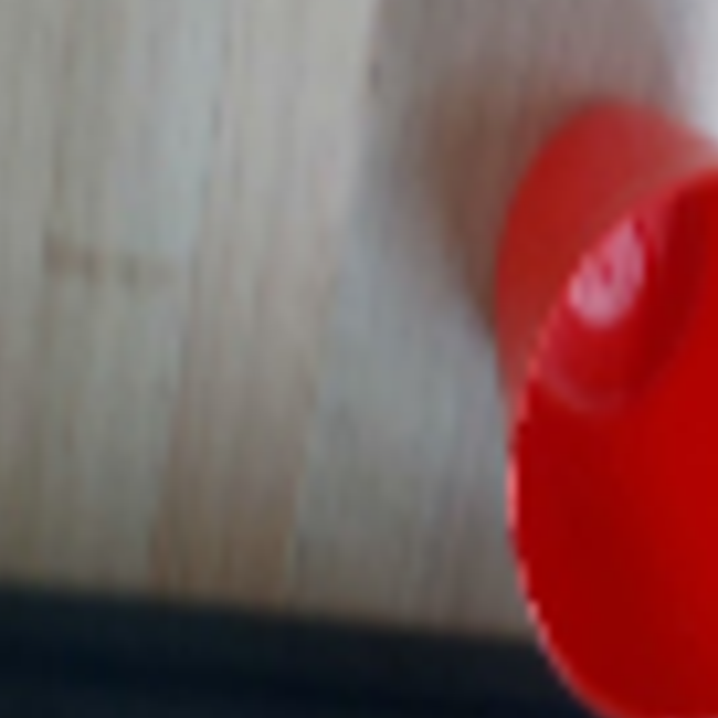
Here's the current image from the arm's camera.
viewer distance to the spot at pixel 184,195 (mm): 297
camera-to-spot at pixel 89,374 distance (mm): 307
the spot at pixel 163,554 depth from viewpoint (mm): 320
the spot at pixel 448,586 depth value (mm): 325
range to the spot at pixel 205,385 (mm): 309
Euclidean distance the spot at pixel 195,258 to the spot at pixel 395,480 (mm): 64
